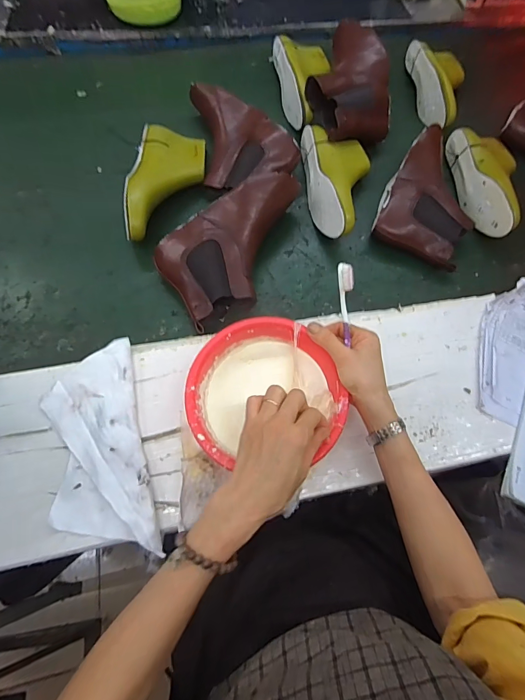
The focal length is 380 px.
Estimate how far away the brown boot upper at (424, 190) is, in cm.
67.1
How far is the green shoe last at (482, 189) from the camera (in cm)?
71.3
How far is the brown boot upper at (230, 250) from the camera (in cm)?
60.1
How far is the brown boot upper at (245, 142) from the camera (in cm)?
69.6
